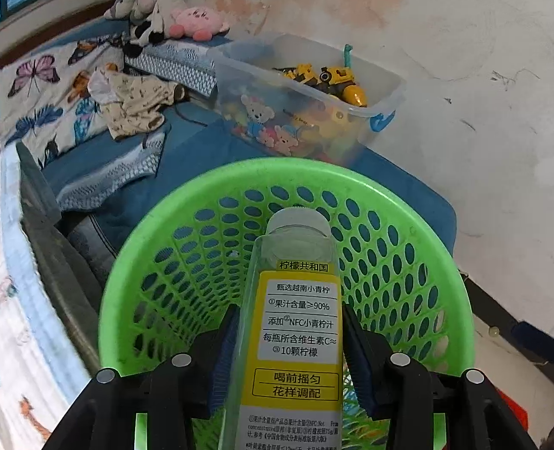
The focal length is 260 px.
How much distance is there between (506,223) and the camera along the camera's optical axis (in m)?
0.58

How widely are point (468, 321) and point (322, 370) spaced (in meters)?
0.16

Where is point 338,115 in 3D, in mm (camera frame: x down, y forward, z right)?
(-220, 484, 119)

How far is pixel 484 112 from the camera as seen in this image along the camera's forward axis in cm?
46.8

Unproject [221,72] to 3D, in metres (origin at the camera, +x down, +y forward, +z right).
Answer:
(-0.378, 0.562, -0.139)

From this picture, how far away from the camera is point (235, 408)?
0.07 meters

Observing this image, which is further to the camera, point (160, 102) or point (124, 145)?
point (160, 102)

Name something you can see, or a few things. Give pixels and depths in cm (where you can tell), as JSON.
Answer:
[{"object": "clear juice bottle", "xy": [296, 338]}, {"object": "green basket", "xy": [439, 279], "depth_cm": 19.3}]

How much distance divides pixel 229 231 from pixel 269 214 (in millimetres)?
41

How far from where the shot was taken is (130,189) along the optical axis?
568 millimetres

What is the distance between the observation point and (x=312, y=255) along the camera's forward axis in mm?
118

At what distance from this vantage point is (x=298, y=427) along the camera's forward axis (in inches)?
2.60

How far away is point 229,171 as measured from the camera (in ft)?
0.66

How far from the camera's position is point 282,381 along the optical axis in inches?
3.05

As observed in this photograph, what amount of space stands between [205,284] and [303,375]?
21.3 centimetres

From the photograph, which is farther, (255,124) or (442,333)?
(255,124)

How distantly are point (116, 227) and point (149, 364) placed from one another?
46.4 centimetres

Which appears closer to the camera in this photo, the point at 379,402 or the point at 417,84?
the point at 379,402
